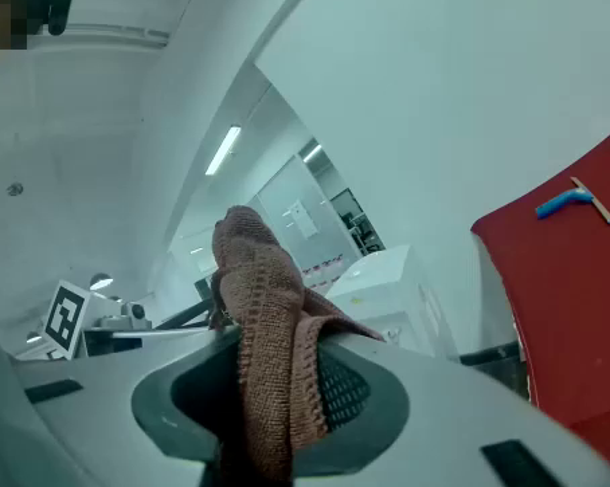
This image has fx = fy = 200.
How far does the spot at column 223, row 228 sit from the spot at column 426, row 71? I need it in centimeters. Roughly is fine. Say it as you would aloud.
one hundred centimetres
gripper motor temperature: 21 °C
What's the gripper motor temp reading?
21 °C
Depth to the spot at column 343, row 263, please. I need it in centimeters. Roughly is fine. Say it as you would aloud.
three hundred twenty-four centimetres
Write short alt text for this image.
Wrist camera view of a gripper holding a brown cloth in a bright indoor room.
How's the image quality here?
Slightly soft, with a cool greenish tint
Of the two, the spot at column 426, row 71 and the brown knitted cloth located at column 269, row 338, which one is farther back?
the spot at column 426, row 71
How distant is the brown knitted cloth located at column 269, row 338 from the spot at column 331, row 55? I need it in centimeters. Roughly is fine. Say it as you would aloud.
one hundred sixteen centimetres
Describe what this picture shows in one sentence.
A brown cloth is held up close to the camera between the gripper's jaws in a white-walled room, with a fiducial marker on the left and a red surface with a blue-handled tool on the right.
